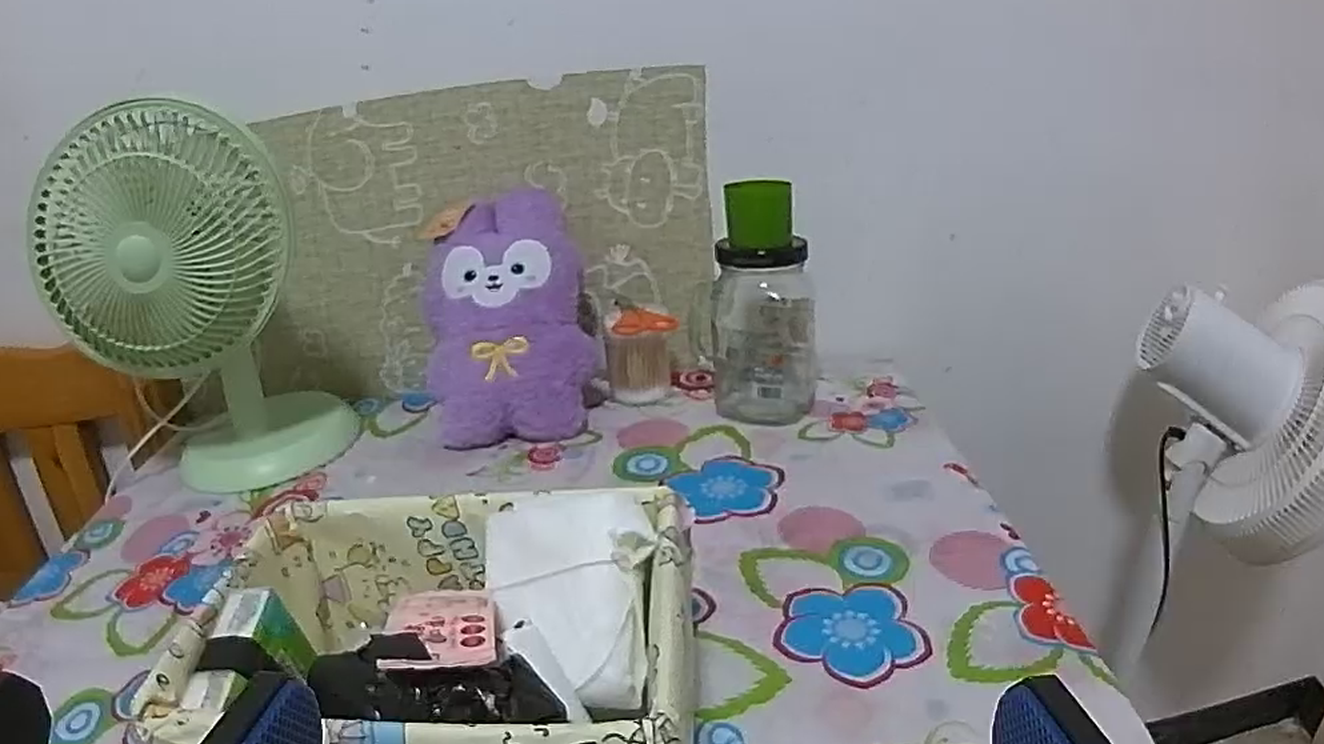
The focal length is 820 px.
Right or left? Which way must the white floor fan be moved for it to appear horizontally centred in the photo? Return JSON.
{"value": "left"}
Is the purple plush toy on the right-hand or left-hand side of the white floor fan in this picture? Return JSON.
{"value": "left"}
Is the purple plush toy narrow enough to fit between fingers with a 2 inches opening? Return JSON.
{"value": false}
